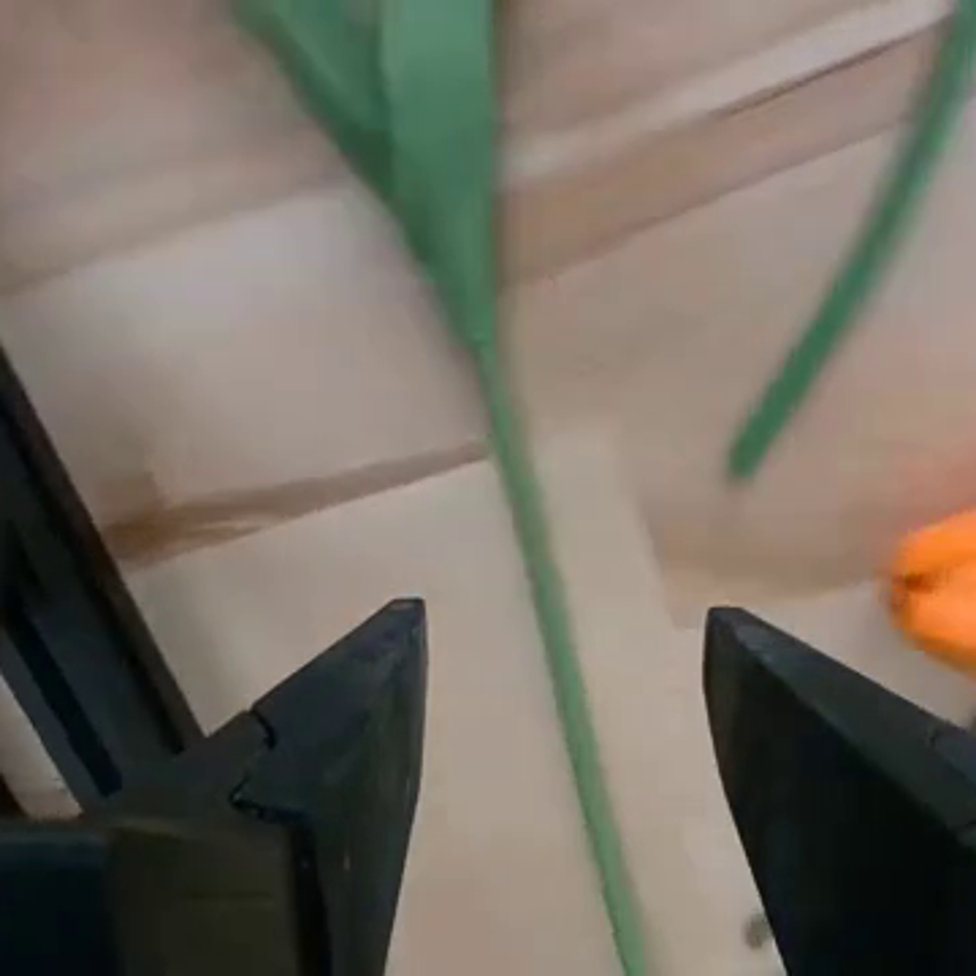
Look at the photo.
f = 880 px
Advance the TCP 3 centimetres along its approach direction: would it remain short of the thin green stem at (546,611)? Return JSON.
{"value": true}
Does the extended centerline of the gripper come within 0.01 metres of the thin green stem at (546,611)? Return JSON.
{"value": false}
